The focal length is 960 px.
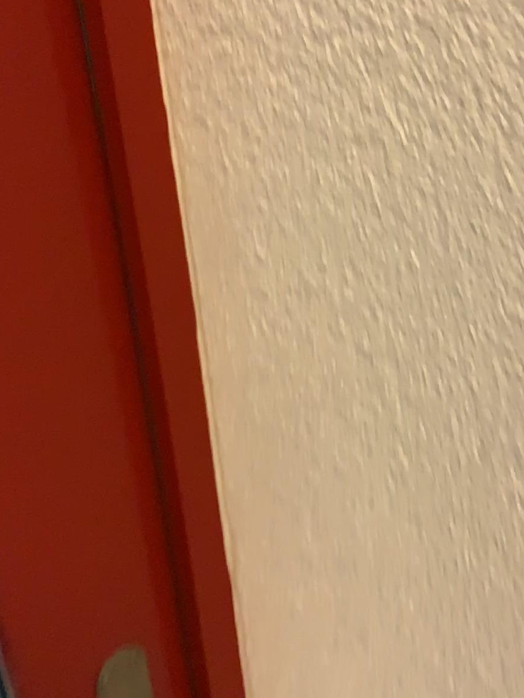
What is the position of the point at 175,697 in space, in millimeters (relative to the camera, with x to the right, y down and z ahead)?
(-58, 234, 660)

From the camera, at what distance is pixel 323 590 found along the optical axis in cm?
57

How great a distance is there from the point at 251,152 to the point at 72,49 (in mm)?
110

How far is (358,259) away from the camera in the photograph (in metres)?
0.44

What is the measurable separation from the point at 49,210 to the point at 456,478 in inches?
9.7

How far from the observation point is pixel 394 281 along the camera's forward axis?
1.41 feet

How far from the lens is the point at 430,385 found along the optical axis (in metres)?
0.43

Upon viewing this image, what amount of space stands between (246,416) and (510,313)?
0.65ft

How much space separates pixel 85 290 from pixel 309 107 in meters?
0.18

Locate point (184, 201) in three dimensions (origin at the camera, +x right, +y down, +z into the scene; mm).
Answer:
(-42, -80, 524)

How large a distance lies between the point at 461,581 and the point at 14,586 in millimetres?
239

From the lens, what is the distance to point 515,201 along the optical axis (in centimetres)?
37

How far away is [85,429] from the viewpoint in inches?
22.0

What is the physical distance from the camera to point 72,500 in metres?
0.57

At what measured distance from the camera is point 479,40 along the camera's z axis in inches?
13.8

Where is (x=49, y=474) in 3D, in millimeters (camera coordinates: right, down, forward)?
(-118, 70, 548)

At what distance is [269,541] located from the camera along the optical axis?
1.99 feet
